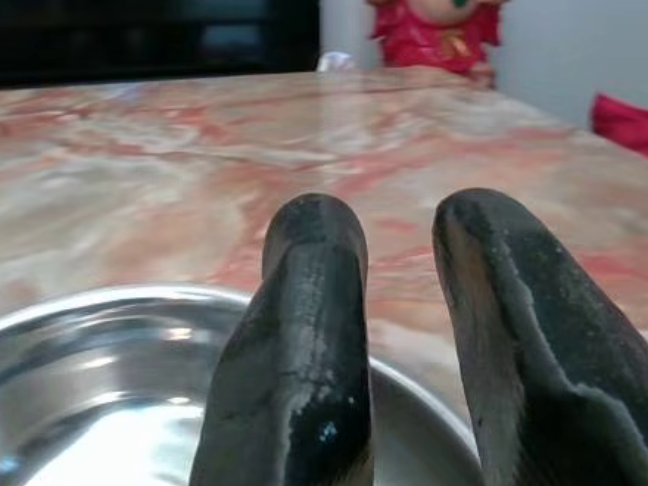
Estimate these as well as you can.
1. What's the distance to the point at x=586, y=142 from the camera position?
567 mm
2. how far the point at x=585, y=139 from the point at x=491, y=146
106 mm
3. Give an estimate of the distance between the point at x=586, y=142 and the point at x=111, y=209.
440 mm
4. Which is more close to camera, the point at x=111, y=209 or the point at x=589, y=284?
The point at x=589, y=284
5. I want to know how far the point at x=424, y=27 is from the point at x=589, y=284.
1283 mm
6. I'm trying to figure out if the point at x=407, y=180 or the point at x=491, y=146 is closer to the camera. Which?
The point at x=407, y=180
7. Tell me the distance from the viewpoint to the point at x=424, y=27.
1253 mm
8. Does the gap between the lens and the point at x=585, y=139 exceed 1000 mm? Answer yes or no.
No
